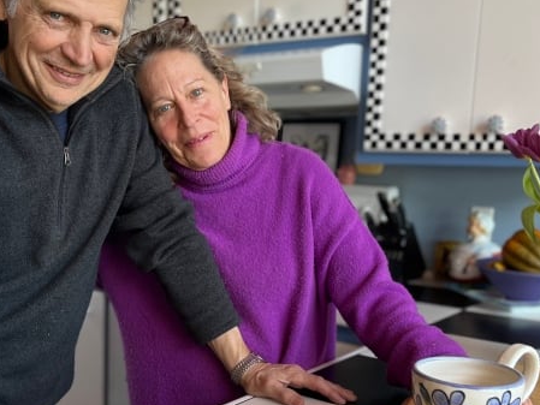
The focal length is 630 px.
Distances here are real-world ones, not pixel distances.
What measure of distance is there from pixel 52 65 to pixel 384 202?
132cm

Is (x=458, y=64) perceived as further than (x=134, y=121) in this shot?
Yes

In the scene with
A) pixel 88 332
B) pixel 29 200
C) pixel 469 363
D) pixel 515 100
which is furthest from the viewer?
pixel 88 332

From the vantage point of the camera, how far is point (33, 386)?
3.04ft

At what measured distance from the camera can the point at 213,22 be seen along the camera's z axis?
2.11 m

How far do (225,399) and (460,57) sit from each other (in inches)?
46.6

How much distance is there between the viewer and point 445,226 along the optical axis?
6.93ft

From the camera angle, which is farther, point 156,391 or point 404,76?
point 404,76

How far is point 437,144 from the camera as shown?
179cm

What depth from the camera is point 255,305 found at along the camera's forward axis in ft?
3.34

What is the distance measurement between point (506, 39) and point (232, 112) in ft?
3.05

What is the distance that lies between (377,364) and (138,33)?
68 centimetres

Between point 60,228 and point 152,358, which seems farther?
point 152,358

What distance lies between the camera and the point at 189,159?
1020 millimetres

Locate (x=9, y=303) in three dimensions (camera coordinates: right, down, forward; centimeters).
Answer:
(-36, 14, 85)

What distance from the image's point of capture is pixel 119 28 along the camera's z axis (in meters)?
0.83

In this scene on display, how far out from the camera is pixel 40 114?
833mm

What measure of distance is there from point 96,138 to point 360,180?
1452 millimetres

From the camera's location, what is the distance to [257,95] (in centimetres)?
111

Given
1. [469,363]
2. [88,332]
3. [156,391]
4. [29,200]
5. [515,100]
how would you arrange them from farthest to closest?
[88,332], [515,100], [156,391], [29,200], [469,363]

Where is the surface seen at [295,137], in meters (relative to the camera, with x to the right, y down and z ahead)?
(0.09, -0.24, 2.36)

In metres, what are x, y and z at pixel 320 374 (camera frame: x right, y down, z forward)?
(0.08, 0.28, 1.01)

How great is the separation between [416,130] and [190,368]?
1.09m
